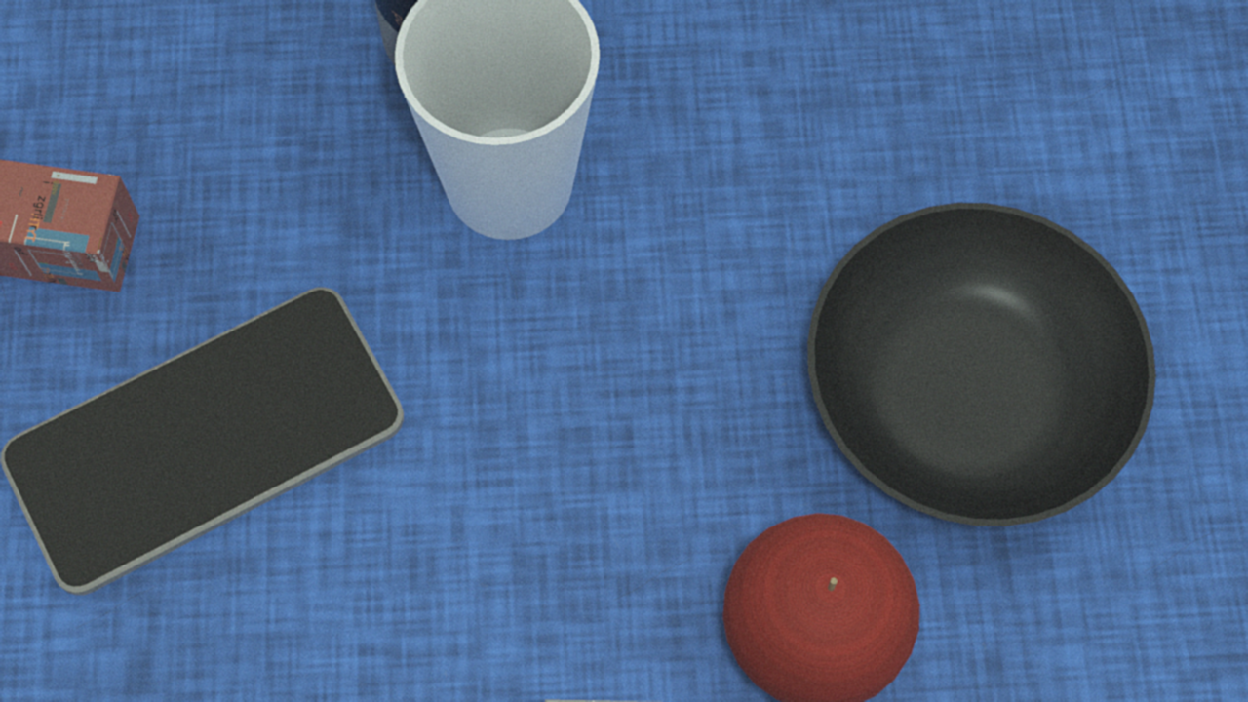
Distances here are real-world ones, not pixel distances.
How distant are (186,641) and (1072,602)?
372 millimetres

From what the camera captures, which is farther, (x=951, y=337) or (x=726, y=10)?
(x=726, y=10)

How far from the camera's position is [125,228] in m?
0.868

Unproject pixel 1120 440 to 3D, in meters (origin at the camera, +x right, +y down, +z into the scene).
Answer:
(0.209, 0.038, 0.826)

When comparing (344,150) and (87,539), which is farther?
(344,150)

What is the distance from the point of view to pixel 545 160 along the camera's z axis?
0.806 m

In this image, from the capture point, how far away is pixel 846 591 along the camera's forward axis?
75.3 centimetres

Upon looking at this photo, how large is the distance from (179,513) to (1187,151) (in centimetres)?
48.2

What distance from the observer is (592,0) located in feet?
3.063

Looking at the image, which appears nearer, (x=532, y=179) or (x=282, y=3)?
(x=532, y=179)

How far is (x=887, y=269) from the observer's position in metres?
0.863

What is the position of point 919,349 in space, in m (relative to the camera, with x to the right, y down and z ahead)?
(0.130, -0.001, 0.865)

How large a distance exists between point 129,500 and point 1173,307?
1.526 ft

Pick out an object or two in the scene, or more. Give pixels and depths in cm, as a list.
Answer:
- phone (200,440): 84.0 cm
- bowl (981,364): 86.2 cm

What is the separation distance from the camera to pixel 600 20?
3.050 ft

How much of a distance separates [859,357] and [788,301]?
0.043 metres

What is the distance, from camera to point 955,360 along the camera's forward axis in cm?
86.3

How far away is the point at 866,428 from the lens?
0.842 m
